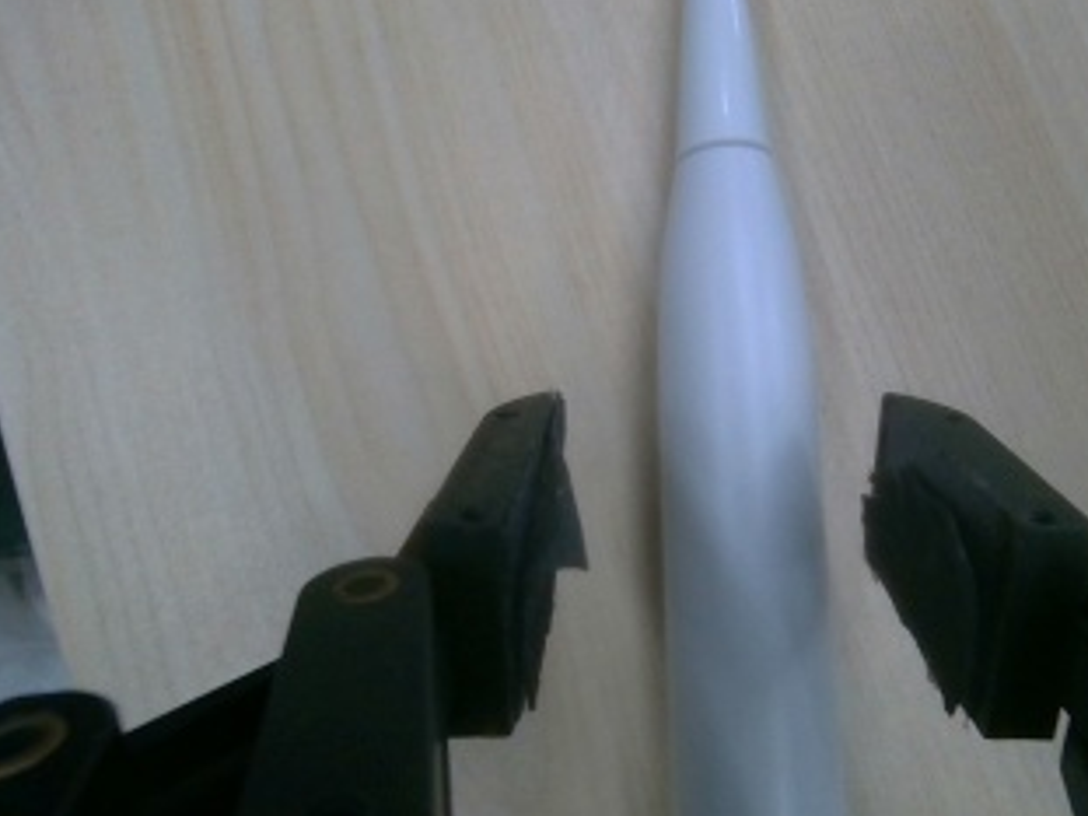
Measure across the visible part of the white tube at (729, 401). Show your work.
True span ≈ 2.4 cm
Edges: (660, 406), (814, 395)
Apparent span = √((814 − 660)² + (406 − 395)²) = 154 px
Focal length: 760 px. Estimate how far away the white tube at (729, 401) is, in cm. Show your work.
Depth = focal length × true span ÷ apparent span = 760 × 2.4 ÷ 154 = 11.8 cm
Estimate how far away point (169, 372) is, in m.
0.130
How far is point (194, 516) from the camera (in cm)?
12.7
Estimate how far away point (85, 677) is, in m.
0.124
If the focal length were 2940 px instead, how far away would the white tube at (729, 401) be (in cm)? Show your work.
Depth = focal length × true span ÷ apparent span = 2940 × 2.4 ÷ 154 = 45.8 cm
